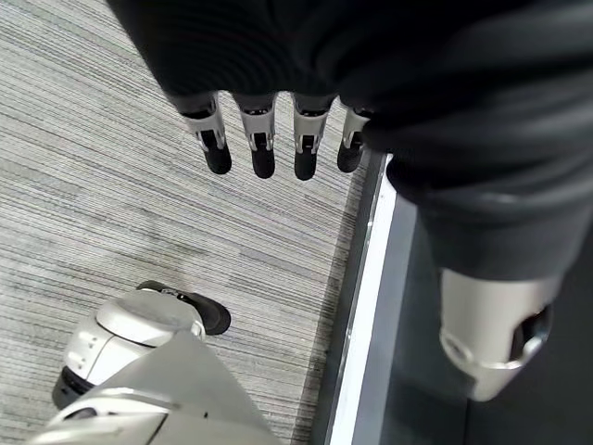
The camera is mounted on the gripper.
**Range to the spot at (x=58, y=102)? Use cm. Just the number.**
53.0

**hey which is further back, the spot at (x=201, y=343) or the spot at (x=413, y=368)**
spot at (x=413, y=368)

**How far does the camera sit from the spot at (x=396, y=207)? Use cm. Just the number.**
61.7

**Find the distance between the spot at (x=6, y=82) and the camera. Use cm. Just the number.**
50.1

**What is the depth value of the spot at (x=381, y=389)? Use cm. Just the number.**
54.0

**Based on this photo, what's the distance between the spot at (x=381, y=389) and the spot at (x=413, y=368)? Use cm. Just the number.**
8.5

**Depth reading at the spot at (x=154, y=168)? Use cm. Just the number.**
57.8

